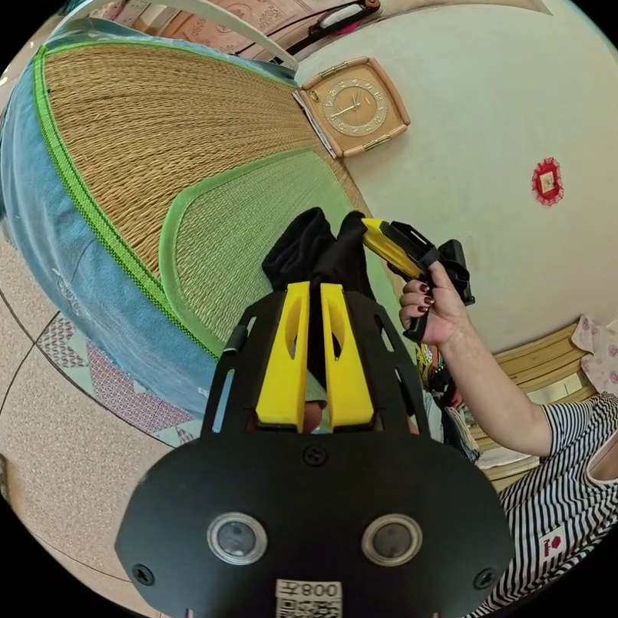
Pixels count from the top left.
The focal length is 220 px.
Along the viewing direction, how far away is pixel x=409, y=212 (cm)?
Around 120.6 cm
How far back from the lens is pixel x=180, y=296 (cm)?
Around 20.1 cm
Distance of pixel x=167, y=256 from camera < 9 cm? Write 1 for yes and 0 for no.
0
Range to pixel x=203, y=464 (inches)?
Around 1.8 in
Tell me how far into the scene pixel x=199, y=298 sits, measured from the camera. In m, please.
Around 0.222 m
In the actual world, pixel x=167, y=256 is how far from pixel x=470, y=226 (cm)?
Around 162.6 cm
